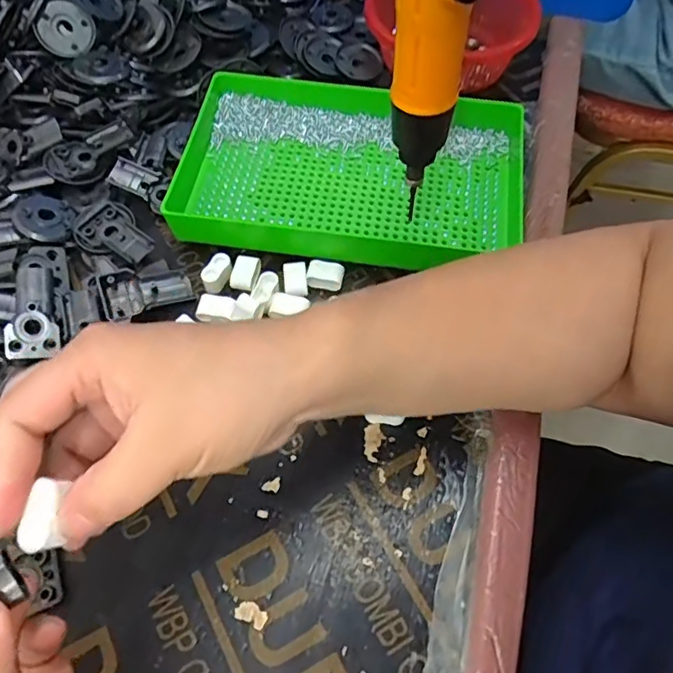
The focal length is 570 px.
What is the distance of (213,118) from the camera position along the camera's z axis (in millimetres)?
458

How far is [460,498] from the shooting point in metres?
0.335

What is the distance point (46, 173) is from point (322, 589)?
1.162 feet

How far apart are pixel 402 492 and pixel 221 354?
0.544 feet

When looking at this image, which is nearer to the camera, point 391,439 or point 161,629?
point 161,629

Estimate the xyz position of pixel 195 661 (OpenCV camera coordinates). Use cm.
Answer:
(-7.3, 16.8, 29.4)

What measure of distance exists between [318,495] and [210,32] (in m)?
0.376

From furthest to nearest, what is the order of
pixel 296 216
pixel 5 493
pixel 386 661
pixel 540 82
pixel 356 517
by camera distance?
pixel 540 82
pixel 296 216
pixel 356 517
pixel 386 661
pixel 5 493

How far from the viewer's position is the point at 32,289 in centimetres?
37.6

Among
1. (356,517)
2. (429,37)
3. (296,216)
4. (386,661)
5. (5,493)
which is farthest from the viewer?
(296,216)

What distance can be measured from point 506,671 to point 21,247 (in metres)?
0.401

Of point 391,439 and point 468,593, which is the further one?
point 391,439

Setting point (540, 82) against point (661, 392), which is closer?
point (661, 392)

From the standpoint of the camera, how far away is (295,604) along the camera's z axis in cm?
30.7

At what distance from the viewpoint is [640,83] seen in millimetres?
843

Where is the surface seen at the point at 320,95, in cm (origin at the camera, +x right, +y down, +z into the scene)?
(-1.3, -19.3, 45.7)

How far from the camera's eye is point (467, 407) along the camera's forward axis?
302mm

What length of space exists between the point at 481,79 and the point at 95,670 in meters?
0.503

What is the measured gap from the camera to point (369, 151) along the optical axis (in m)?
0.451

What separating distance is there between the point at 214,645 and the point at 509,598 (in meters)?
0.158

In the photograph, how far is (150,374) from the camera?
213 mm

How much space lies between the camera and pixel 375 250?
1.265 feet

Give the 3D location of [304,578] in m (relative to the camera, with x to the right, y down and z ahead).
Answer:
(-0.018, 0.133, 0.313)
